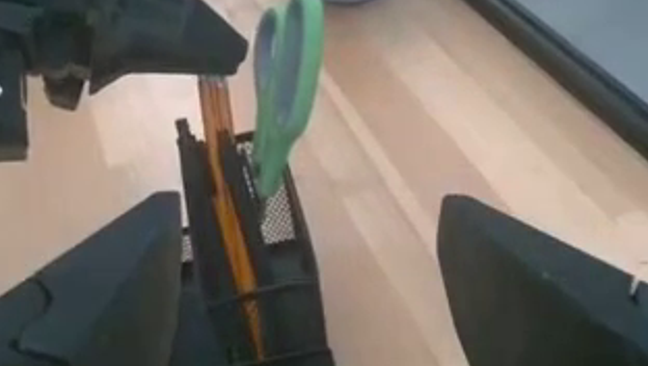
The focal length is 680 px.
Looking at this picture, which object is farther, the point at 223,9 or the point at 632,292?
the point at 223,9

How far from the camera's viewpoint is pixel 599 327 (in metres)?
0.070

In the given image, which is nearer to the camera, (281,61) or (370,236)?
(281,61)

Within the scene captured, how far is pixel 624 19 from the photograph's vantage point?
2.151 m

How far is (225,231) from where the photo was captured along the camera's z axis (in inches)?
13.71

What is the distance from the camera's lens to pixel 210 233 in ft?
1.135

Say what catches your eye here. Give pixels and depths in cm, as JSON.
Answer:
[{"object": "organizer", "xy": [248, 267], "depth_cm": 34.8}]

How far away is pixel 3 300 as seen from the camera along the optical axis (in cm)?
6.9

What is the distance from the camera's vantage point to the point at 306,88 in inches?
12.66

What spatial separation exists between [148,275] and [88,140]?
47.2cm

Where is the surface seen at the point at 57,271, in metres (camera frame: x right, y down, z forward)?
(-0.031, 0.010, 0.076)

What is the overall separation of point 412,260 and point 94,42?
9.19 inches

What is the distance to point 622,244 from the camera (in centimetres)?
42.4

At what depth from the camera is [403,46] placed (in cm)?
57.9

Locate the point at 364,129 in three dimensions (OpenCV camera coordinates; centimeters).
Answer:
(2.9, -4.1, 51.1)

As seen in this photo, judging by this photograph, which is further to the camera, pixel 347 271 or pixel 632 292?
pixel 347 271

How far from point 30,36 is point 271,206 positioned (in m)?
0.155

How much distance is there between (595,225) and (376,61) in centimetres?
22.2
